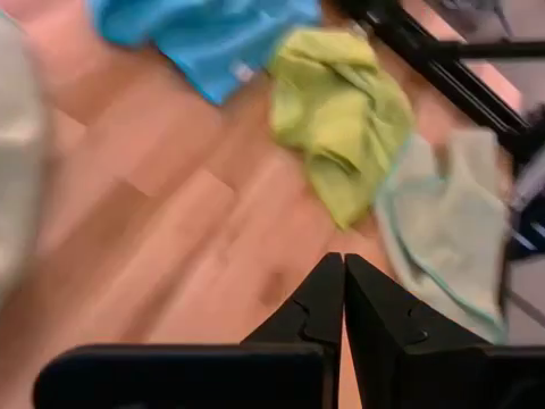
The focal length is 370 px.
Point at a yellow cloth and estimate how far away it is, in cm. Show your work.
Pixel: (341, 111)
Endpoints: (285, 40), (383, 177)
Size in the image = sqrt((383 - 285)^2 + (177 - 40)^2) = 168 px
Real size: about 18.4 cm
Depth = focal length * real size / size in the image = 370 * 18.4 / 168 = 40.5 cm
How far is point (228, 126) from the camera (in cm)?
35.0
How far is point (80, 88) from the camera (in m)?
0.30
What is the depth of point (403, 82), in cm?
51.4
